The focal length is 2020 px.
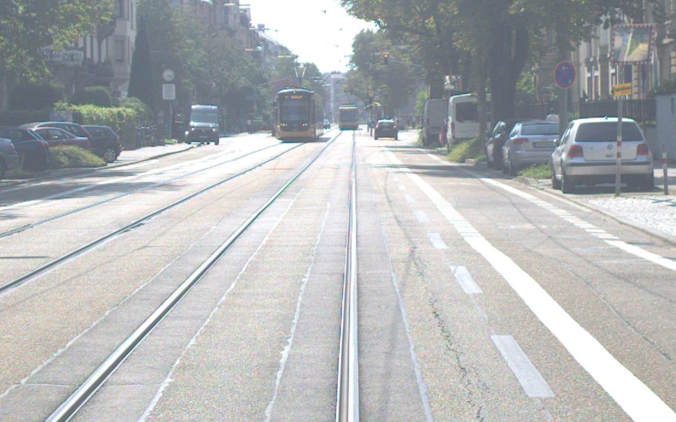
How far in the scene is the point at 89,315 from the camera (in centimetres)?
1552

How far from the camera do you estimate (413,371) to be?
1219 centimetres

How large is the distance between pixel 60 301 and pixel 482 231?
10.3 metres

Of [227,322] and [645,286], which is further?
[645,286]

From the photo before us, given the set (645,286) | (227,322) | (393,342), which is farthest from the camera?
(645,286)

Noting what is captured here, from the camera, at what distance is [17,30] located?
6525 cm

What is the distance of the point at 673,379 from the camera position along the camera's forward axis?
11.9m

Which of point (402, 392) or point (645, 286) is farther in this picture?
point (645, 286)

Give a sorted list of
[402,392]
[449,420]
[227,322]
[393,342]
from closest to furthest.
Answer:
1. [449,420]
2. [402,392]
3. [393,342]
4. [227,322]

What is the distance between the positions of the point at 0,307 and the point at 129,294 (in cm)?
135

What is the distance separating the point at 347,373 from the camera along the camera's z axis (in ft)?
39.2

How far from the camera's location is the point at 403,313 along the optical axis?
51.0ft

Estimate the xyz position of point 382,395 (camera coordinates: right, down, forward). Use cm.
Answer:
(25, 101, 1110)

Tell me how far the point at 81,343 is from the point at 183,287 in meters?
4.20

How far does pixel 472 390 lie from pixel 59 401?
2299 mm

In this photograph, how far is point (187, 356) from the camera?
12.9 metres

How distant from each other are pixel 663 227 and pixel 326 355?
1542 centimetres

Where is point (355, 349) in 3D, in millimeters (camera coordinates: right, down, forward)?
(111, 901, 13240)

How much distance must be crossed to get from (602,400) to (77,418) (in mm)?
2835

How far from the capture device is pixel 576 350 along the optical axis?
13.3 metres

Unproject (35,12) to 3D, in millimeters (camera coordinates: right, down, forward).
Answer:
(-10205, -6668, 67711)

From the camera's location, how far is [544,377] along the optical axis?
1195 cm
